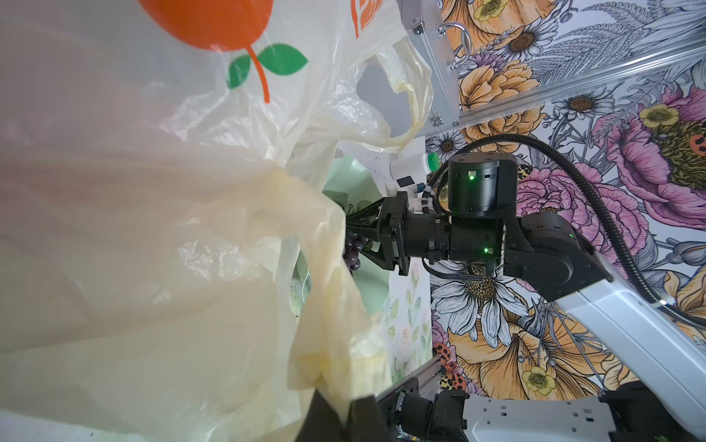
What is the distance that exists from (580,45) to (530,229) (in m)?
0.663

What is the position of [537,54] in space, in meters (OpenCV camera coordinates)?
(0.506, -0.386, 0.645)

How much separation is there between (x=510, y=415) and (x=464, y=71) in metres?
0.746

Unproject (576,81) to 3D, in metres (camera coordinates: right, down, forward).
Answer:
(0.662, -0.348, 0.703)

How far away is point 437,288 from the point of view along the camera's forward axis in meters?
0.833

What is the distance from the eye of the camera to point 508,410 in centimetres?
37.2

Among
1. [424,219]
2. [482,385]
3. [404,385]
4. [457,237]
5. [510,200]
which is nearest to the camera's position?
[510,200]

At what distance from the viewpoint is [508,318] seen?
705mm

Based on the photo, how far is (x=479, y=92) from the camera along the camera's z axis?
782 millimetres

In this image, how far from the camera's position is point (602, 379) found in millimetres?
579

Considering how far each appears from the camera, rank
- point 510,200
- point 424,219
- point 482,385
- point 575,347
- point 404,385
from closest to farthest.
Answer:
point 510,200, point 424,219, point 404,385, point 575,347, point 482,385

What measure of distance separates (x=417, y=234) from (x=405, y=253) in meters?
0.032

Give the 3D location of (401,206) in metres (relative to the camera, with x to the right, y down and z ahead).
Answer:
(0.074, -0.007, 0.320)

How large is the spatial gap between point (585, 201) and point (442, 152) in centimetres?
42.2

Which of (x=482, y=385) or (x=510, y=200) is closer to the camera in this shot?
(x=510, y=200)

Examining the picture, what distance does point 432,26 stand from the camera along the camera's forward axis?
0.429 m

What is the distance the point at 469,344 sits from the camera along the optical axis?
0.747m

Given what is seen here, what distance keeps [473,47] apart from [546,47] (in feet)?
0.599

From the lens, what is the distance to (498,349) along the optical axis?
2.310ft

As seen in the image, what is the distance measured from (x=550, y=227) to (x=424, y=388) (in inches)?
21.15

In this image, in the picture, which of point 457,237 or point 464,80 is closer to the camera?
point 457,237

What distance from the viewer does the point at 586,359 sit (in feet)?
1.971

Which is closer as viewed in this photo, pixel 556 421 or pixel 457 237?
pixel 457 237
